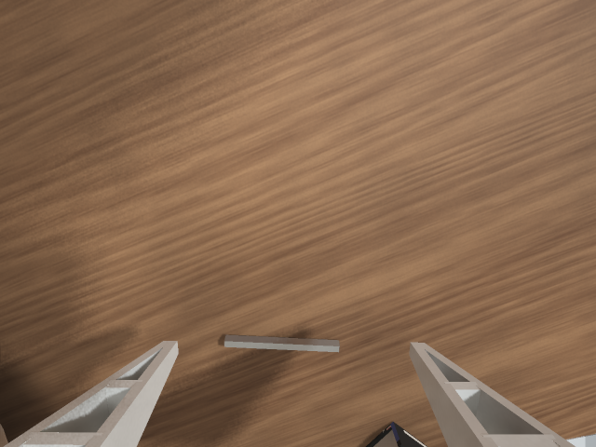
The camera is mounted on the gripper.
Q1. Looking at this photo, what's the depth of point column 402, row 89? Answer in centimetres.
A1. About 12.4cm.

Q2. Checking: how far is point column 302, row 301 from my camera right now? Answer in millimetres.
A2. About 144mm from the camera.

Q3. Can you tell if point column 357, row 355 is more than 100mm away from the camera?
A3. yes

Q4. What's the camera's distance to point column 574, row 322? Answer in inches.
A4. 5.9in from the camera.

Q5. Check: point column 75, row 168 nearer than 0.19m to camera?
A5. yes

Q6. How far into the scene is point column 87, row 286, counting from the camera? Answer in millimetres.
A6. 141mm from the camera.

